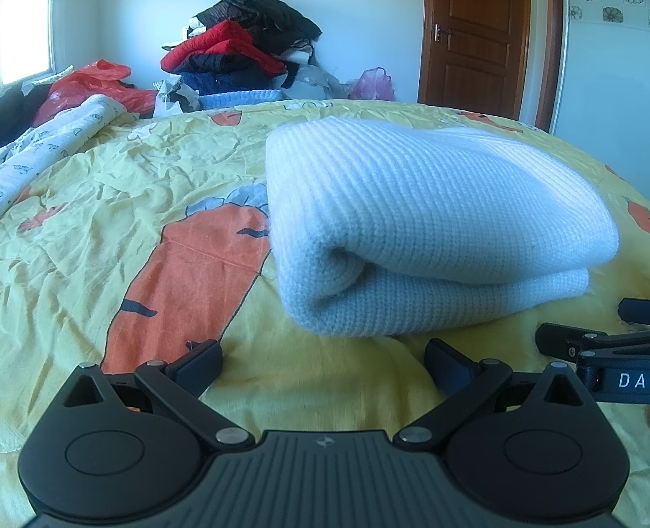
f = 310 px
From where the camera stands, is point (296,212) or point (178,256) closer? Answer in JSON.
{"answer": "point (296,212)"}
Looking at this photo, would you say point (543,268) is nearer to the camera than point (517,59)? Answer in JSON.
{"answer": true}
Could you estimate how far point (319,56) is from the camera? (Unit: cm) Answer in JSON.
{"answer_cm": 186.7}
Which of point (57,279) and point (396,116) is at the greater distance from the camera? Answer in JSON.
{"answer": "point (396,116)"}
